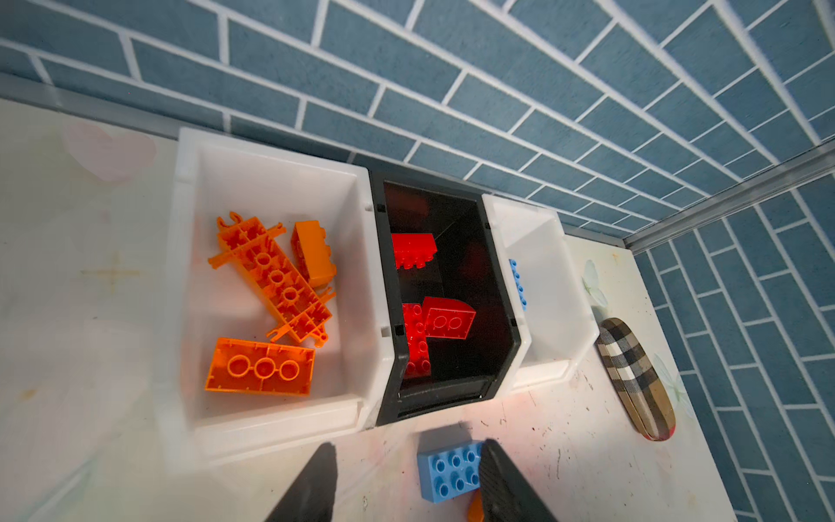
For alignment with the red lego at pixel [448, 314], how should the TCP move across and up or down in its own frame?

1.5 inches right / 2.6 inches down

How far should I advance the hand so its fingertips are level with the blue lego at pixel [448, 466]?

3.5 inches

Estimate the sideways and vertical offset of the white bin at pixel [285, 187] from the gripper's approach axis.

3.7 inches left / 1.8 inches up

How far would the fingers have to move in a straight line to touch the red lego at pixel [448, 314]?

7.5 inches

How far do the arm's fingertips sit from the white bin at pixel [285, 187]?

7.6 inches

